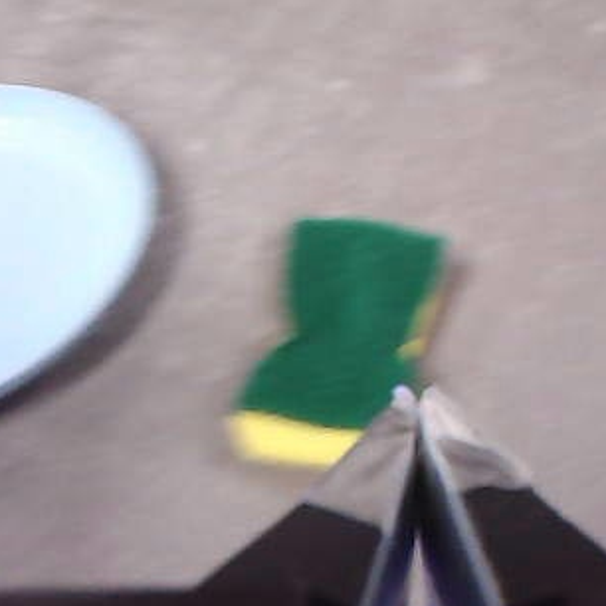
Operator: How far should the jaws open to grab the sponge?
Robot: Best guess: 5.3 centimetres.
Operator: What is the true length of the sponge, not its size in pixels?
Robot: It's 10.4 centimetres long.
